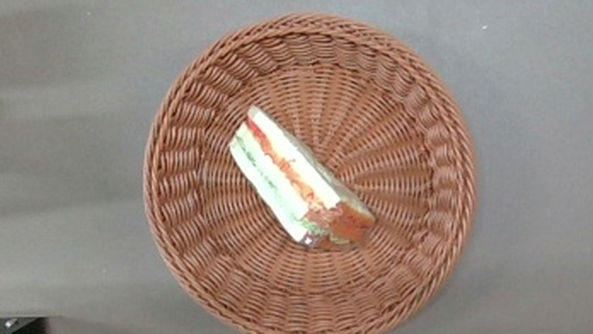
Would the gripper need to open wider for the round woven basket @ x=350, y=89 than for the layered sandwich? yes
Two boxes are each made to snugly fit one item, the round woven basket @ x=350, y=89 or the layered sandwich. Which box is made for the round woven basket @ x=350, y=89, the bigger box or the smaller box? the bigger box
